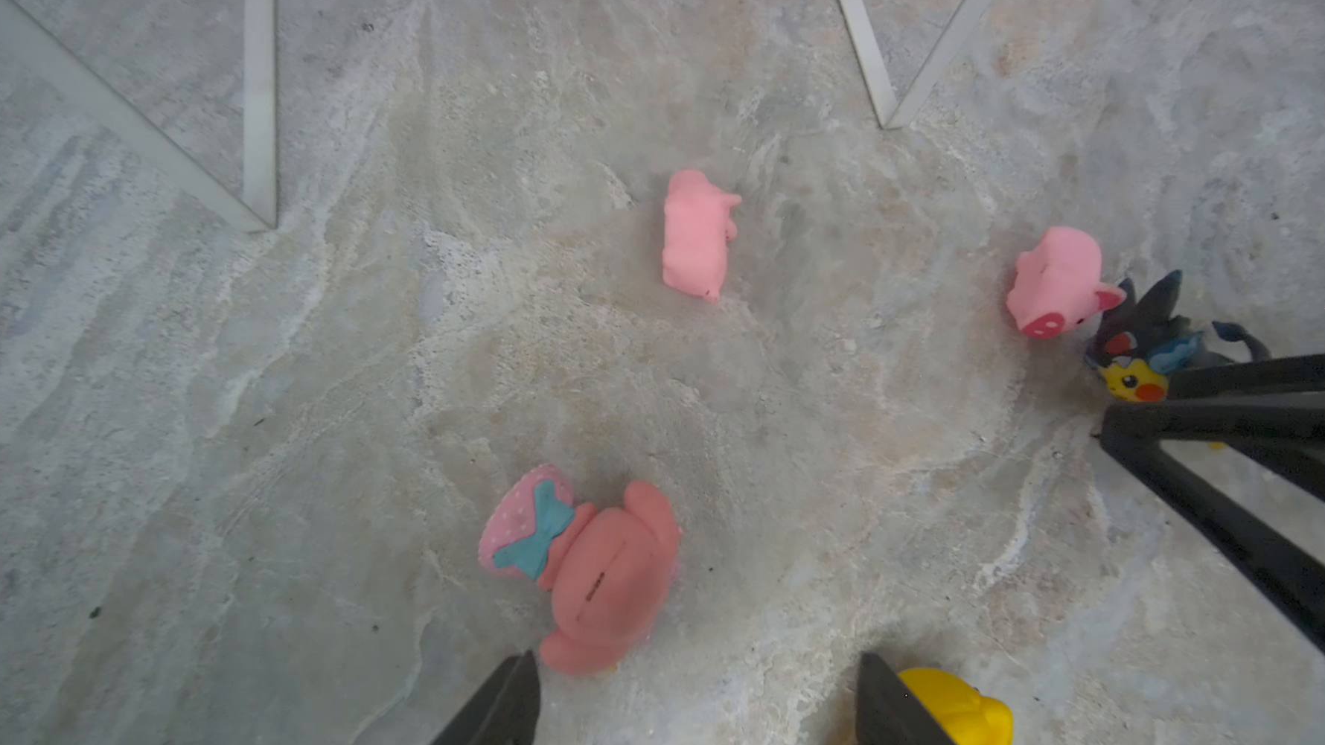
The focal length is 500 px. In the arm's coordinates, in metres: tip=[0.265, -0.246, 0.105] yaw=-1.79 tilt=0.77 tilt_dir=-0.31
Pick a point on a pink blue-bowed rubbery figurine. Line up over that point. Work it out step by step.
Pink blue-bowed rubbery figurine: at (610, 577)
Spot straight below the gripper: (672, 615)
Offset right in the image ≈ -0.021 m
Offset up in the image ≈ 0.014 m
Image right, in the arm's axes = (cos(yaw), sin(yaw)) = (cos(-1.79), sin(-1.79)) = (-0.217, -0.976)
Image up, in the arm's axes = (-sin(yaw), cos(yaw)) = (0.976, -0.217)
Move = offset right × image right + offset up × image up = -0.021 × (-0.217, -0.976) + 0.014 × (0.976, -0.217) = (0.018, 0.017) m
New position = tip + move = (0.265, -0.246) + (0.018, 0.017) = (0.283, -0.229) m
Length of the move = √(0.018² + 0.017²) = 0.025 m
Lined up before moving (within 0.02 m)? 0.025 ≥ 0.02, so no
